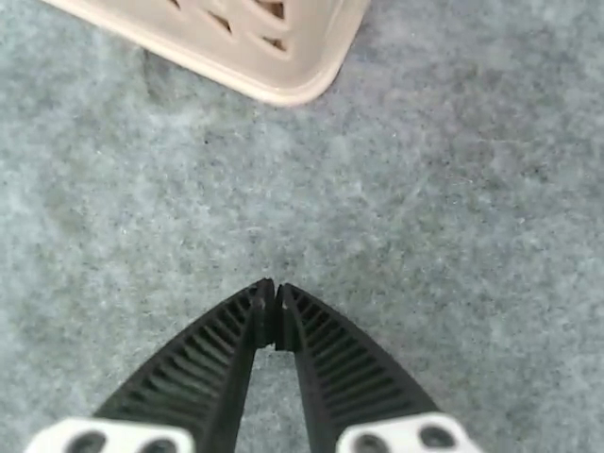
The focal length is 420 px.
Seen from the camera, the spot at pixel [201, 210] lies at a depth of 141mm.
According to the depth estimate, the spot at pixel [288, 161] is 143mm from the camera.
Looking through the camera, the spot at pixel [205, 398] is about 85mm away.
